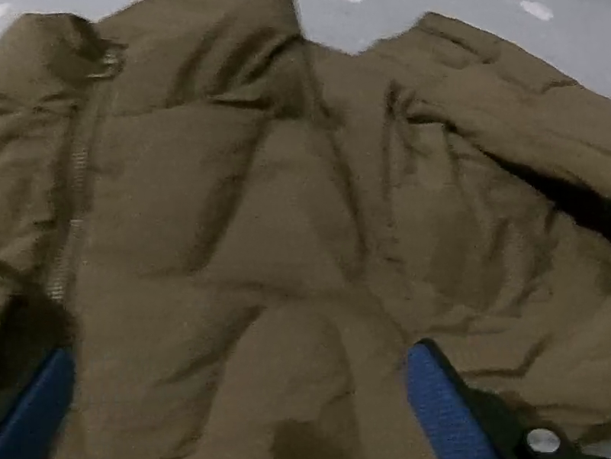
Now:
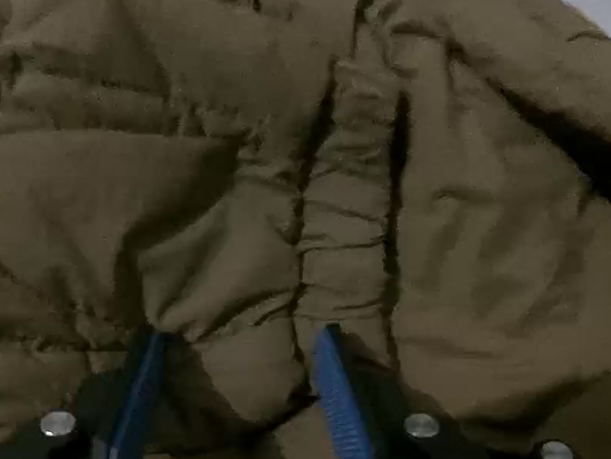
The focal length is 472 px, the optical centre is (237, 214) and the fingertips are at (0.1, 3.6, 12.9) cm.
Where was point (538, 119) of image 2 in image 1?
[511, 168]
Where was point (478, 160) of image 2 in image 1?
[473, 206]
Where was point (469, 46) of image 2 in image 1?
[460, 123]
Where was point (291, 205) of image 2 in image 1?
[356, 254]
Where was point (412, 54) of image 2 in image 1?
[424, 137]
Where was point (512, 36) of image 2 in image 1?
[491, 108]
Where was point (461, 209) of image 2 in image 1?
[466, 240]
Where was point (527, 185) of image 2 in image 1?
[507, 216]
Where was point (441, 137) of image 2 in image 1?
[448, 193]
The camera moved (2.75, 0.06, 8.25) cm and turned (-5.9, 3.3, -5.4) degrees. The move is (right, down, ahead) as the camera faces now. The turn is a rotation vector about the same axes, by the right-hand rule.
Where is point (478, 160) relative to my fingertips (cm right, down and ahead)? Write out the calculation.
Same point in image 1: (473, 206)
Lens distortion: too large to triangulate
Estimated depth ≈ 14.0 cm
Right of the camera ≈ 7.9 cm
Down from the camera ≈ -1.8 cm
From the fingertips = (right, down, depth) − fingertips = (7.9, -1.8, 14.0) − (0.1, 3.6, 12.9) = (7.8, -5.4, 1.1) cm
Between the fingers? no
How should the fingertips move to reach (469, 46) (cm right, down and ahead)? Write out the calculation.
Same point in image 1: (460, 123)
Lens distortion: too large to triangulate
Estimated depth ≈ 15.9 cm
Right of the camera ≈ 9.0 cm
Down from the camera ≈ -6.5 cm
From the fingertips = (right, down, depth) − fingertips = (9.0, -6.5, 15.9) − (0.1, 3.6, 12.9) = (8.9, -10.1, 3.0) cm
Between the fingers? no
